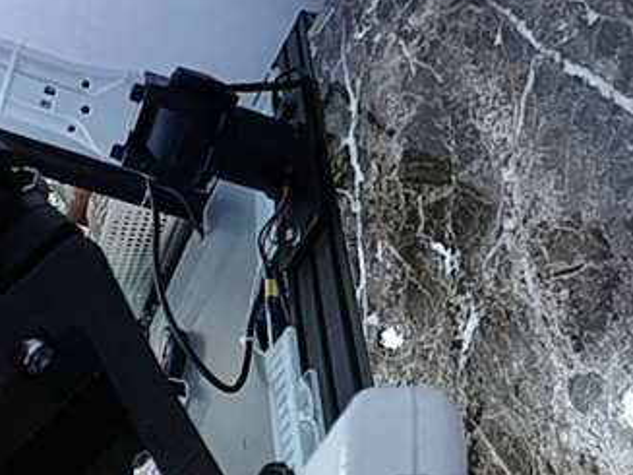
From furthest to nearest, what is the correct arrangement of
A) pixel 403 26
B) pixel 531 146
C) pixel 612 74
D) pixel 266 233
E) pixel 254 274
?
pixel 254 274 → pixel 266 233 → pixel 403 26 → pixel 531 146 → pixel 612 74

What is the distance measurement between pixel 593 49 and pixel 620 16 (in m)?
0.019

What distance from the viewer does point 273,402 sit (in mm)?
477

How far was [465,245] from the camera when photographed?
1.035 ft

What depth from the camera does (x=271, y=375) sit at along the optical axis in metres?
0.496

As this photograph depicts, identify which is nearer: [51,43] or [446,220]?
[446,220]

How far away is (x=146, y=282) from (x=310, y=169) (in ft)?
1.950

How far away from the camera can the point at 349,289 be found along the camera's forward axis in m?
0.420

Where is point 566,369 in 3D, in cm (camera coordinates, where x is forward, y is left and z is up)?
(23.5, -9.3, -5.1)

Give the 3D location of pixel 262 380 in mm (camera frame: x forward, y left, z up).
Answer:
(509, 43, -112)

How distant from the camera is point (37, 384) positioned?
11.9 centimetres

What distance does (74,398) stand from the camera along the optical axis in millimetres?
129

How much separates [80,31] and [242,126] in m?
0.287

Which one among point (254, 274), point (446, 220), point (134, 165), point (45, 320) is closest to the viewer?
point (45, 320)

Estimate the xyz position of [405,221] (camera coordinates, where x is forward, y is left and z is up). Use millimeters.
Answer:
(375, -51, 9)

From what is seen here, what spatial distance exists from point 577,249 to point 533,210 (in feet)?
0.115

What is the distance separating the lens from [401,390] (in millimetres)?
78

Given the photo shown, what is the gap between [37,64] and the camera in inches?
17.14

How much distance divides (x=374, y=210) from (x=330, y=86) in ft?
0.572

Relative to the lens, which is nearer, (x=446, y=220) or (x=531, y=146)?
(x=531, y=146)

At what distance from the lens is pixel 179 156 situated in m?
0.490

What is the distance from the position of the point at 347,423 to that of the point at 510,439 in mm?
202

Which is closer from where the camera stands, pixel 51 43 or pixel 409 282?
pixel 409 282
